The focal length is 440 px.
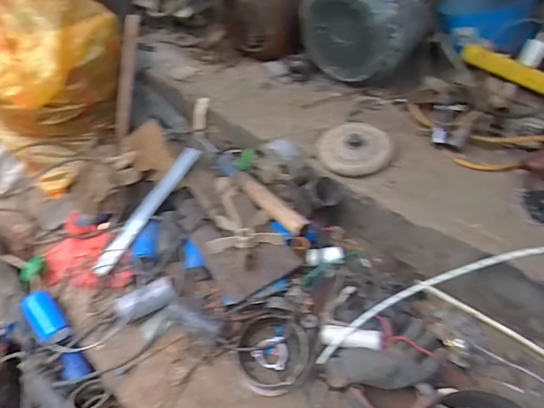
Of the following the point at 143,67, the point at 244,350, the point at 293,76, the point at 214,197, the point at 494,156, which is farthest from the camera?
the point at 143,67

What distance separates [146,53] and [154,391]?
3.061 feet

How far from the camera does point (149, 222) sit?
3.128 ft

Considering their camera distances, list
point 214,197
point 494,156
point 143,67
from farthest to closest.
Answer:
point 143,67 → point 214,197 → point 494,156

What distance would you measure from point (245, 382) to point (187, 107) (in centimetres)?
70.9

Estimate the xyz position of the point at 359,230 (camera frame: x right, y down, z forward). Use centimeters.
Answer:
(17.8, 5.3, 89.5)

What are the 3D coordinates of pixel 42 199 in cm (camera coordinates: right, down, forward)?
(-59.1, -1.2, 113.1)

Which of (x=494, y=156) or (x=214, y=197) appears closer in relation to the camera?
(x=494, y=156)

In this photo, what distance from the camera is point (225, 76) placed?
116.7 cm

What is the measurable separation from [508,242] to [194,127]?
0.765 metres

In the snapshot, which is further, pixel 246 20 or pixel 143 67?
pixel 143 67

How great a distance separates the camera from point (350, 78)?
3.394 ft

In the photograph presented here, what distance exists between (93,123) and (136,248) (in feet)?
1.200

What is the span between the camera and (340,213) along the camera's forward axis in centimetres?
92.0

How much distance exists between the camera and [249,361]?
0.757 metres

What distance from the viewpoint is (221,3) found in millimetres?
1137

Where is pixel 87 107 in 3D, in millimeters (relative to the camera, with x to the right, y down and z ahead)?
(-429, -226, 1025)

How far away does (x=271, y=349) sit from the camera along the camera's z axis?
0.770 m

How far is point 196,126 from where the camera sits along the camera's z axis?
1.125 metres

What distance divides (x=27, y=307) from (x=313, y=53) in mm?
830

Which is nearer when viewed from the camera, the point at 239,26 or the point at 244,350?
the point at 244,350

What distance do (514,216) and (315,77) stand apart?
59.5 cm

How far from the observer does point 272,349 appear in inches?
30.21
